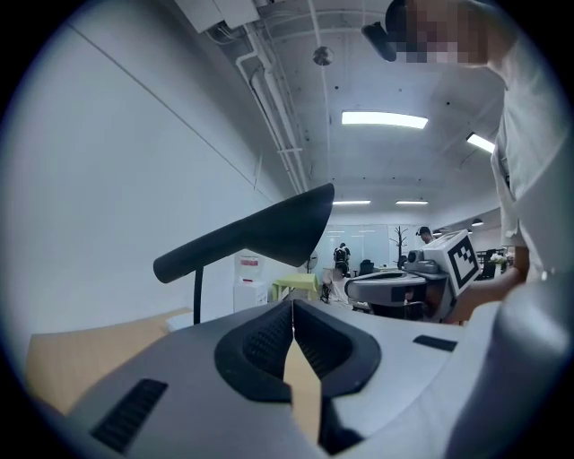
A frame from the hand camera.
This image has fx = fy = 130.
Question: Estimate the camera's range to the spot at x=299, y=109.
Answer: About 197.9 cm.

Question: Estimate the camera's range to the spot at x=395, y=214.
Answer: About 446.6 cm.

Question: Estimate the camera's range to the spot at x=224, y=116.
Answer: About 117.2 cm.

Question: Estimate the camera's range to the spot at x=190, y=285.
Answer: About 88.3 cm.

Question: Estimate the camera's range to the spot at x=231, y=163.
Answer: About 139.5 cm.

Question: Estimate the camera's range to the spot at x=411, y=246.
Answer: About 410.1 cm.

